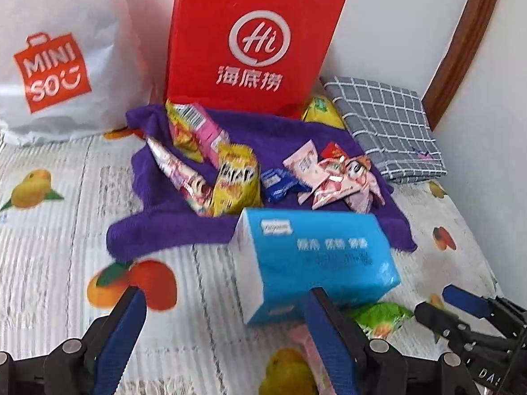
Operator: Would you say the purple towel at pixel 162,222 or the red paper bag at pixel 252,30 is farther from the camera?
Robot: red paper bag
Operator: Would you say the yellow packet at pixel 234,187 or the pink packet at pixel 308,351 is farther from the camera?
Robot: yellow packet
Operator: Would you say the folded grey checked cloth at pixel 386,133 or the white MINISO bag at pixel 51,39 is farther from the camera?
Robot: folded grey checked cloth
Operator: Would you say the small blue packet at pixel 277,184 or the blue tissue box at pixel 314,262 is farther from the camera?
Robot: small blue packet
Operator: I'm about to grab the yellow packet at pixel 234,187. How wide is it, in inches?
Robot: 1.7
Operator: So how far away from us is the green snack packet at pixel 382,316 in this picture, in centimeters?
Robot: 21.1
